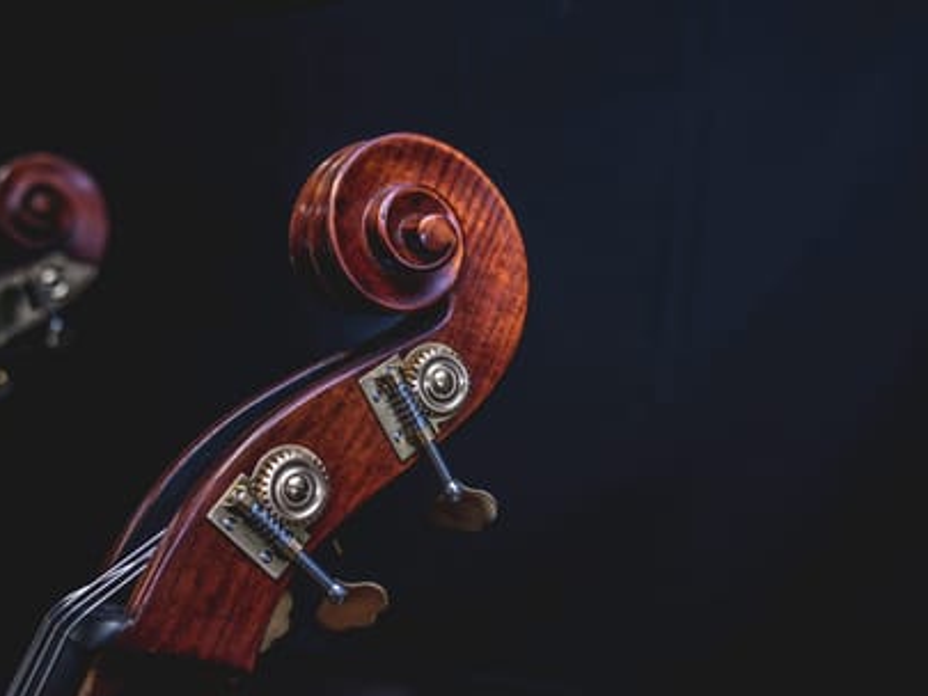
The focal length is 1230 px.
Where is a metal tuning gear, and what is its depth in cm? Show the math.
Pixel: (420, 424)
Edge pixels: (404, 358), (468, 530)
Size in the image = sqrt((468 - 404)**2 + (530 - 358)**2) = 184 px
Actual size ~ 9.5 cm
Depth = focal length * actual size / size in the image = 1230 * 9.5 / 184 = 63.5 cm
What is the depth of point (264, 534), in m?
0.601
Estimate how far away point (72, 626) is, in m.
0.591
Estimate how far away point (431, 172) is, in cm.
63.3
